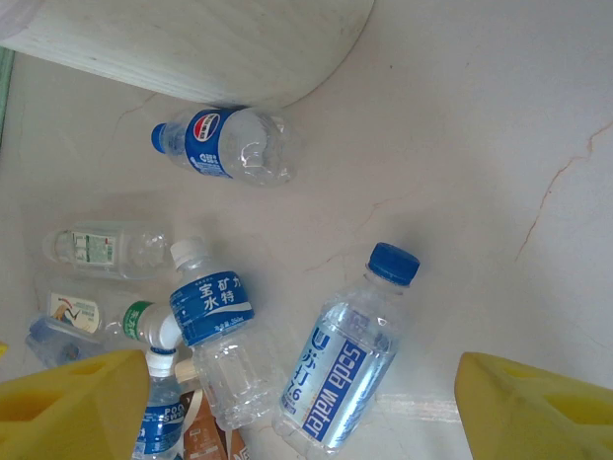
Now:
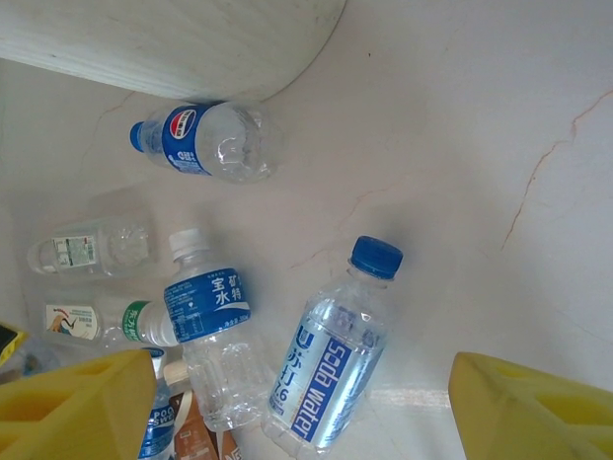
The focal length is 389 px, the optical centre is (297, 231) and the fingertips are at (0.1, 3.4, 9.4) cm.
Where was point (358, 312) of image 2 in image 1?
[373, 316]
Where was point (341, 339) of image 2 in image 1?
[356, 342]
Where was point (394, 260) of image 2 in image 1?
[411, 267]
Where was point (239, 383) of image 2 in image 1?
[247, 383]
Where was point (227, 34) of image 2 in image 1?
[258, 42]
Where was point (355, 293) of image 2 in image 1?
[370, 298]
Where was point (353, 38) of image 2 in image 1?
[375, 49]
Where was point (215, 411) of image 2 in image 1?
[223, 409]
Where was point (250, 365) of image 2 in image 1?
[260, 365]
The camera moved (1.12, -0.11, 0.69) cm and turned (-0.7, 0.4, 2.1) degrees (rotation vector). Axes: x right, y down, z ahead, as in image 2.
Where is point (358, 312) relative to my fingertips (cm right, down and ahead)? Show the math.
Same point in image 1: (373, 316)
Lens distortion: small
Corrected for the turn = (373, 316) rotated by (0.7, -0.4, -2.1) degrees = (373, 308)
Parallax in x = 373 - 358 = 15 px
Pixels from centre = 373 - 297 = 76 px
Depth = (focal length · move right - pixels from centre · move ahead) / parallax = (389 · 1.12 - 76 · 0.69) / 15 = (435.68 - 52.44) / 15 = 383.24 / 15 = 25.5 cm
Right of the camera = (x - centre x) · depth / focal length = (358 - 297) · 25.5 / 389 = 4.0 cm
Down from the camera = (y - centre y) · depth / focal length = (312 - 231) · 25.5 / 389 = 5.3 cm
Offset = (right, down, depth) - fingertips = (4.0, 5.3, 25.5) - (0.1, 3.4, 9.4) = (3.9, 1.9, 16.1) cm
Is that point where the fingertips would close? no
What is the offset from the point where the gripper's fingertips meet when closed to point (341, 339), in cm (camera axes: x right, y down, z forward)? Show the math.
Same point in image 1: (356, 342)
Lens distortion: small
Corrected for the turn = (356, 342) rotated by (0.7, -0.4, -2.1) degrees = (357, 335)
Parallax in x = 357 - 341 = 16 px
Pixels from centre = 357 - 297 = 60 px
Depth = (focal length · move right - pixels from centre · move ahead) / parallax = (389 · 1.12 - 60 · 0.69) / 16 = (435.68 - 41.4) / 16 = 394.28 / 16 = 24.6 cm
Right of the camera = (x - centre x) · depth / focal length = (341 - 297) · 24.6 / 389 = 2.8 cm
Down from the camera = (y - centre y) · depth / focal length = (339 - 231) · 24.6 / 389 = 6.8 cm
Offset = (right, down, depth) - fingertips = (2.8, 6.8, 24.6) - (0.1, 3.4, 9.4) = (2.7, 3.4, 15.2) cm
Is that point where the fingertips would close? no
